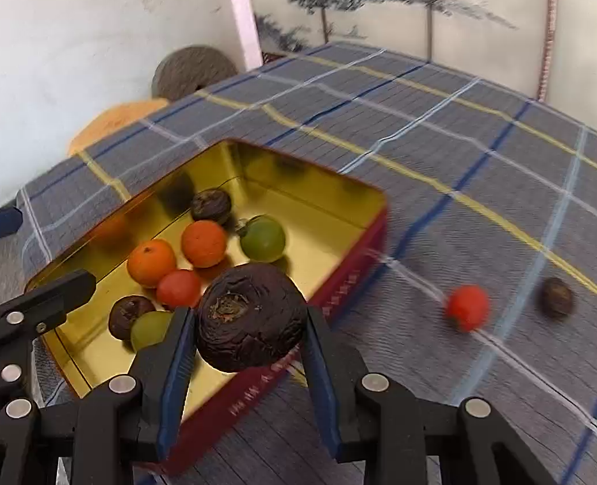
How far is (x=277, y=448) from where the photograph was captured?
178mm

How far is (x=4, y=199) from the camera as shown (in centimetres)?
127.1

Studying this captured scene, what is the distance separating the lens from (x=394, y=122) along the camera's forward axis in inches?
16.34

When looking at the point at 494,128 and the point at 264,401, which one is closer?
the point at 264,401

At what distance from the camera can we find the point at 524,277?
0.794 ft

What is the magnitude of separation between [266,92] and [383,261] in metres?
0.37

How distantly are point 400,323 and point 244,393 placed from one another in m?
0.11

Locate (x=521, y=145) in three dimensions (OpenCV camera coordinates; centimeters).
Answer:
(28.2, -11.3, 36.6)

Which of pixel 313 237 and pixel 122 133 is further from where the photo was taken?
pixel 122 133

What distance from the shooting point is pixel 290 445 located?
18.0cm

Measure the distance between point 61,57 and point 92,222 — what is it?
1.41m

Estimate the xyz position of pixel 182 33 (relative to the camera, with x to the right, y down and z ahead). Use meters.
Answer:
(-0.542, -1.032, 1.458)

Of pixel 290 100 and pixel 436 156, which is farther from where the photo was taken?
pixel 290 100

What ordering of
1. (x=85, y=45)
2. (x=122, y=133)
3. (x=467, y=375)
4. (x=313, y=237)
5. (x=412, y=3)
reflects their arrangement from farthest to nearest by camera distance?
(x=85, y=45), (x=412, y=3), (x=122, y=133), (x=313, y=237), (x=467, y=375)

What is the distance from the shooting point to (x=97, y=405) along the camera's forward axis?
6.1 cm

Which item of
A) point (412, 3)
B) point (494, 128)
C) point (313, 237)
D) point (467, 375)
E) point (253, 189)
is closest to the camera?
point (467, 375)

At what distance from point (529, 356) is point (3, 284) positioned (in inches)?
65.77

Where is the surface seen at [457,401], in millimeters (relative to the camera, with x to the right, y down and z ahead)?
(101, 97, 187)

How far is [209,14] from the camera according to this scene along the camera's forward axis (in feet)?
4.87

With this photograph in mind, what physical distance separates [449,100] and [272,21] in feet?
4.58

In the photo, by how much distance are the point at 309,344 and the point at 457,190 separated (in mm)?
278

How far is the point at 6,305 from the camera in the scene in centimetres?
10.2

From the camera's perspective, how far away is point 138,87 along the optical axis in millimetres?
1470
